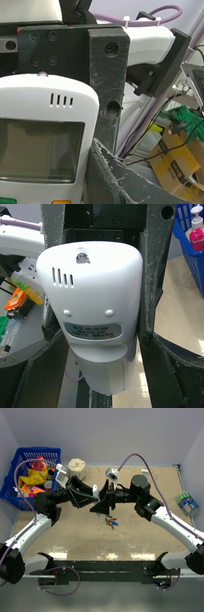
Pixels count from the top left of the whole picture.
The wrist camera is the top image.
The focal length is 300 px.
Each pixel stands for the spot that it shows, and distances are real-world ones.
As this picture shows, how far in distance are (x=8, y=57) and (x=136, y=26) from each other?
0.285 meters

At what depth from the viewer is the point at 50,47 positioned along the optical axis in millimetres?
166

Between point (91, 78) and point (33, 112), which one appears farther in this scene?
point (91, 78)

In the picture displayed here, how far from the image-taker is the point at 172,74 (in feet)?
1.709

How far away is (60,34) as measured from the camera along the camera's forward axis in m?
0.164

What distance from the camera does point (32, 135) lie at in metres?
0.121

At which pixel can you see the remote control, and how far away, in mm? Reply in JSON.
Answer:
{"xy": [40, 129], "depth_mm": 121}

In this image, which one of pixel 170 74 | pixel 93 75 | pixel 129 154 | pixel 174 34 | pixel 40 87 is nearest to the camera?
pixel 40 87

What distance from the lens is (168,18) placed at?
30.25 inches

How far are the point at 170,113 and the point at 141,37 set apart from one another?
2.509ft

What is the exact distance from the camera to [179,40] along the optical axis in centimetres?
48.1

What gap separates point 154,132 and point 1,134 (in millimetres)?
975

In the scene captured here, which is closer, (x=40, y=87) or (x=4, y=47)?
(x=40, y=87)

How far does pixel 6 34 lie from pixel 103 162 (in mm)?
102

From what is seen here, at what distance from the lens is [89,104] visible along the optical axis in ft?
0.389

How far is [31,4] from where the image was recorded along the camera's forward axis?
6.48 inches

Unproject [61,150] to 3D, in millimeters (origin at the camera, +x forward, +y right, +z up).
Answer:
(127, -17, -21)

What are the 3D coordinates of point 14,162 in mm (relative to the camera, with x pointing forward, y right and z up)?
(127, -38, -27)
